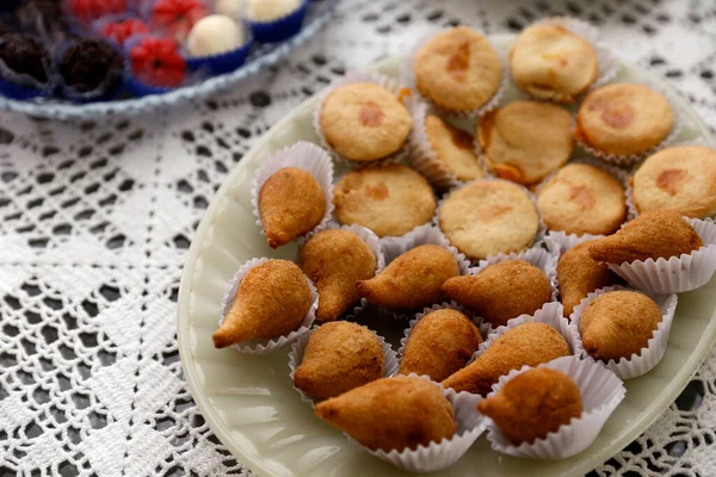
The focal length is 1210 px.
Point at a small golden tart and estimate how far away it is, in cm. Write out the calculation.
Position in the image: (384, 199)
Edge pixels: (333, 197), (434, 202)
Apparent size = √((434 − 333)² + (202 − 197)²) = 101 px
Physical size ≈ 4.5 cm
Depth = focal length × physical size ÷ apparent size = 1210 × 4.5 ÷ 101 = 53.9 cm
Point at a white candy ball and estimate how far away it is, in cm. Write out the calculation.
Position in the image: (215, 36)
Edge pixels: (186, 43), (242, 29)
Apparent size = √((242 − 186)² + (43 − 29)²) = 58 px
Physical size ≈ 3.0 cm
Depth = focal length × physical size ÷ apparent size = 1210 × 3.0 ÷ 58 = 62.6 cm
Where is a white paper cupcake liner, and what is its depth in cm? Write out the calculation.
Position in the image: (576, 428)
Edge pixels: (504, 453), (618, 378)
Apparent size = √((618 − 504)² + (453 − 378)²) = 136 px
Physical size ≈ 5.0 cm
Depth = focal length × physical size ÷ apparent size = 1210 × 5.0 ÷ 136 = 44.5 cm
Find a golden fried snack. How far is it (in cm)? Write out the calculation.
Position in the image: (392, 414)
Edge pixels: (316, 412), (454, 415)
Apparent size = √((454 − 316)² + (415 − 412)²) = 138 px
Physical size ≈ 4.9 cm
Depth = focal length × physical size ÷ apparent size = 1210 × 4.9 ÷ 138 = 43.0 cm
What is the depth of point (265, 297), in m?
0.468
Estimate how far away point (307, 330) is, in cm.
47.9
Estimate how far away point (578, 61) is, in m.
0.565
